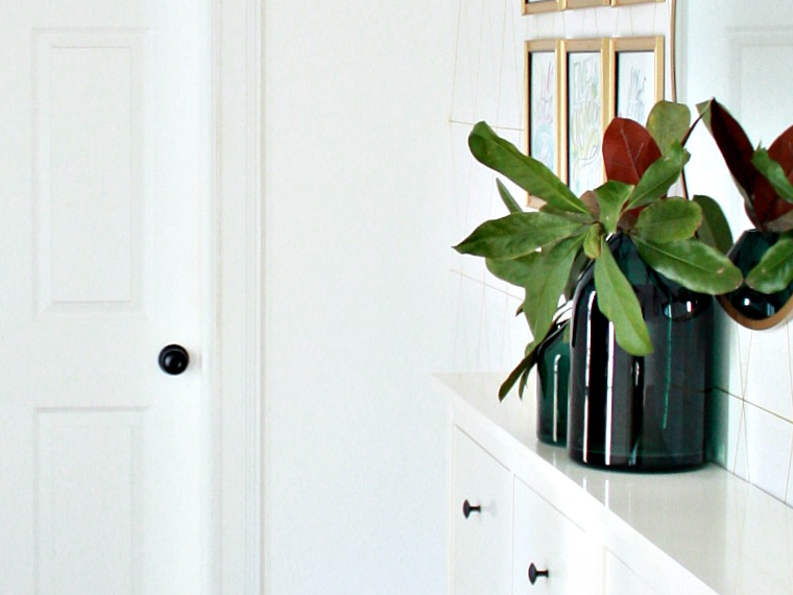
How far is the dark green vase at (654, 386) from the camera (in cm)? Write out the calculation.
Edge pixels: (623, 240), (611, 468)
Physical size ≈ 29.9 cm
Apparent size = √((623 − 611)² + (468 − 240)²) = 228 px
Focal length ≈ 1940 px
Depth = focal length × physical size / apparent size = 1940 × 29.9 / 228 = 254.4 cm
